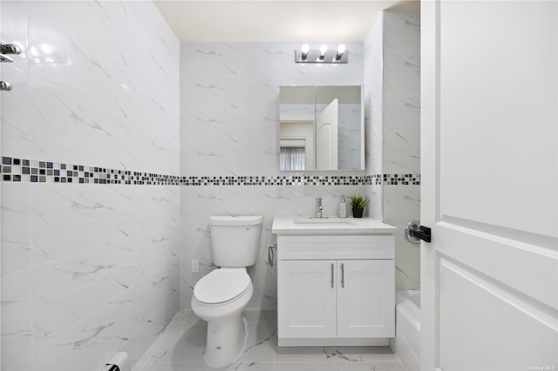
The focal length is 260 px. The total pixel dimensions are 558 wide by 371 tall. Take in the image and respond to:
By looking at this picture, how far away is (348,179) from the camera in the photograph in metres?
2.38

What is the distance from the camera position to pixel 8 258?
0.85m

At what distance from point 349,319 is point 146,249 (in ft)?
4.65

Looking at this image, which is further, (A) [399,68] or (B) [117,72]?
(A) [399,68]

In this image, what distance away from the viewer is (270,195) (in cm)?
239

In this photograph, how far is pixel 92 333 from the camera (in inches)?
48.3

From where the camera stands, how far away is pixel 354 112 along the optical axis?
231 centimetres

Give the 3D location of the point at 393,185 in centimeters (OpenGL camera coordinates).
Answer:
(88, 0, -204)

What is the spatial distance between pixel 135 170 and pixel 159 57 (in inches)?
36.0

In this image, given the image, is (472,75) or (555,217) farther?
(472,75)

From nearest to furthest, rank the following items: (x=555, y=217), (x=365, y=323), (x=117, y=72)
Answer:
(x=555, y=217), (x=117, y=72), (x=365, y=323)

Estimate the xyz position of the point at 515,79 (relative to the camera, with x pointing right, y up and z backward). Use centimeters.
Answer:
(52, 23, -58)

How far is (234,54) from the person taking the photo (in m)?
2.38

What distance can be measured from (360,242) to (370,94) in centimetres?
128

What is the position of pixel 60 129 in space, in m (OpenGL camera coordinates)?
(-0.88, 0.23, -1.07)

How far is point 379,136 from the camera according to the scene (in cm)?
208

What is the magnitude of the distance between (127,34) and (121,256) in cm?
127

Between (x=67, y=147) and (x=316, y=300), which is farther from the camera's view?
(x=316, y=300)

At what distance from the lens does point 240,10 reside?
1.94 metres

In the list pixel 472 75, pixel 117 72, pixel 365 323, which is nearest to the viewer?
pixel 472 75

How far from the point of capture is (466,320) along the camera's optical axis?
733 mm

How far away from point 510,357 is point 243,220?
1.74 meters

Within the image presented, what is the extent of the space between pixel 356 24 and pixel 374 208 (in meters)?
1.49
